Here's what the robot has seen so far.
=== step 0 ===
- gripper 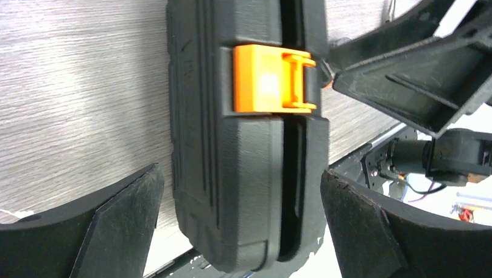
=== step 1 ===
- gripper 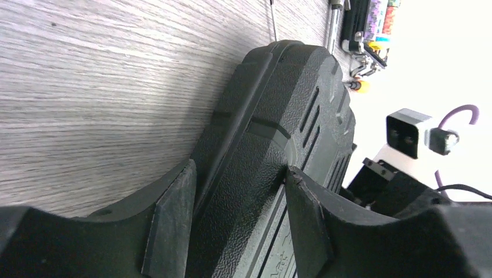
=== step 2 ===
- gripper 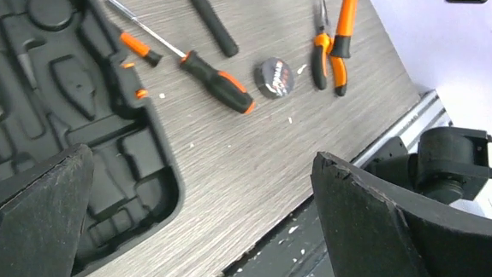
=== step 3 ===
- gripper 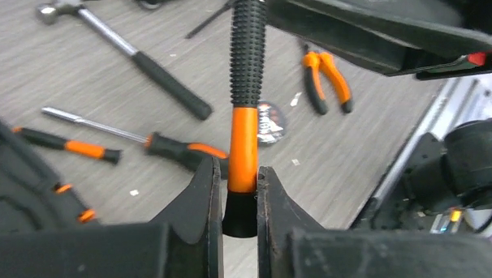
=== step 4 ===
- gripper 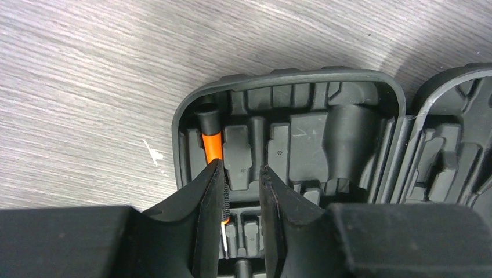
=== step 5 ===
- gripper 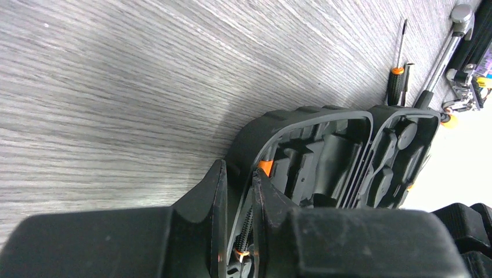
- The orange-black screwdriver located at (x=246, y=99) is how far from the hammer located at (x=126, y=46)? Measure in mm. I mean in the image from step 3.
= 309
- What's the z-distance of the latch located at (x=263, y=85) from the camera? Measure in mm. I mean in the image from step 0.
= 142
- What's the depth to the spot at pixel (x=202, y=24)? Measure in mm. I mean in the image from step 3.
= 452
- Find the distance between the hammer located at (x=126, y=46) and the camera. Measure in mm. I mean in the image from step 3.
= 393
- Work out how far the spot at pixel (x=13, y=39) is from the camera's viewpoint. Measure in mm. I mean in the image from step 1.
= 92
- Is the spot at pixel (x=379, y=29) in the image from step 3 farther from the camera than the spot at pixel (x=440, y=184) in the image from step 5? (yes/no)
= No.
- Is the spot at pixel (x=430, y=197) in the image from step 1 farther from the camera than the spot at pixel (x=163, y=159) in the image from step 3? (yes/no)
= No.
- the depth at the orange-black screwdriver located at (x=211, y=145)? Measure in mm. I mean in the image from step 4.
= 159
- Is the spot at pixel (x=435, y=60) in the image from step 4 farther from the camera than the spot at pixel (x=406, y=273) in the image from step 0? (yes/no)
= Yes.
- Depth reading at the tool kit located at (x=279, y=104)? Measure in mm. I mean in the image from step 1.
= 134
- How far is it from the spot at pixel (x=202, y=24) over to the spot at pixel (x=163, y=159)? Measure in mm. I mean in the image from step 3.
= 194
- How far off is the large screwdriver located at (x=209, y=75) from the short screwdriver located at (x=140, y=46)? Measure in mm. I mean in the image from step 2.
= 81
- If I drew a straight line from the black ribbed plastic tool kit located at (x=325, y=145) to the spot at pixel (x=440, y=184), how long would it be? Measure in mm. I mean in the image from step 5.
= 689
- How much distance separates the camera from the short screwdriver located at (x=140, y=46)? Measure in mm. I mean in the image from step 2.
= 372
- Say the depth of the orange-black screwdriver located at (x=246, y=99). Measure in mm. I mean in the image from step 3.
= 129
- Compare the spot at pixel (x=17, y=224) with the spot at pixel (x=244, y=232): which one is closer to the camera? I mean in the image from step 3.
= spot at pixel (x=244, y=232)
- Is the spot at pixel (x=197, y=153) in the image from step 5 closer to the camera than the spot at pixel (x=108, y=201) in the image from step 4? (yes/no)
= Yes.
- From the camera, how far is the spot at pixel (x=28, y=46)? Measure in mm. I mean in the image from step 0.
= 201
